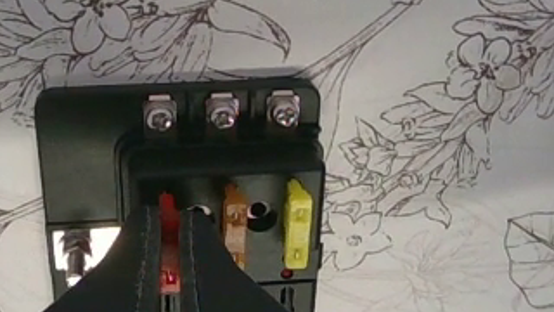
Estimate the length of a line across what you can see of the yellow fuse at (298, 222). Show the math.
Physical span ≈ 2.2 cm
Edge pixels: (298, 182), (298, 267)
Span in the image = 267 − 182 = 85 px
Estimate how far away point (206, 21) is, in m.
0.164
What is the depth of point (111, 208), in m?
0.173
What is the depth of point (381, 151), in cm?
18.2
